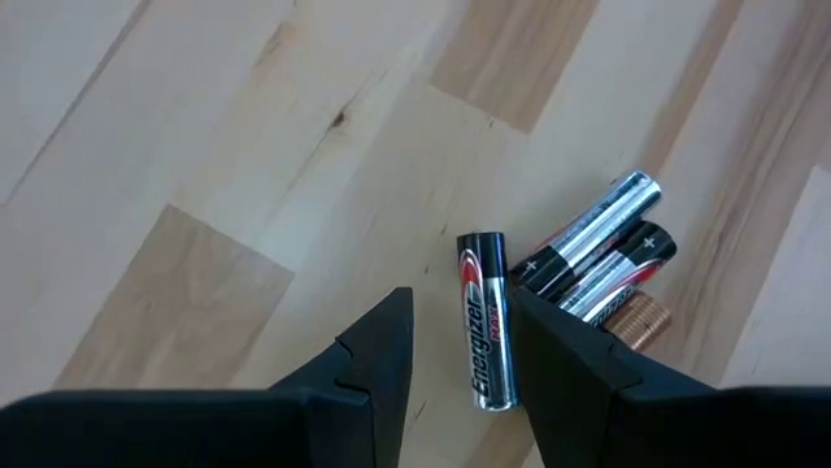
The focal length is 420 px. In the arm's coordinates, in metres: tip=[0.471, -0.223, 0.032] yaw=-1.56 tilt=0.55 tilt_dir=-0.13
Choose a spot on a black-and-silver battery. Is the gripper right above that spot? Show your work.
Black-and-silver battery: at (484, 319)
Going straight down, the gripper lands at: (447, 313)
Gap right in the picture ≈ 0.009 m
Gap up in the picture ≈ -0.002 m
Picture right, in the arm's axes = (cos(yaw), sin(yaw)) = (cos(-1.56), sin(-1.56)) = (0.011, -1.000)
Picture up, in the arm's axes = (-sin(yaw), cos(yaw)) = (1.000, 0.011)
Move = gap right × picture right + gap up × picture up = 0.009 × (0.011, -1.000) + (-0.002) × (1.000, 0.011) = (-0.002, -0.009) m
Target = tip + move = (0.471, -0.223) + (-0.002, -0.009) = (0.469, -0.232) m
Length of the move = √((-0.002)² + (-0.009)²) = 0.009 m
Lined up (within 0.02 m)? 0.009 < 0.02, so yes
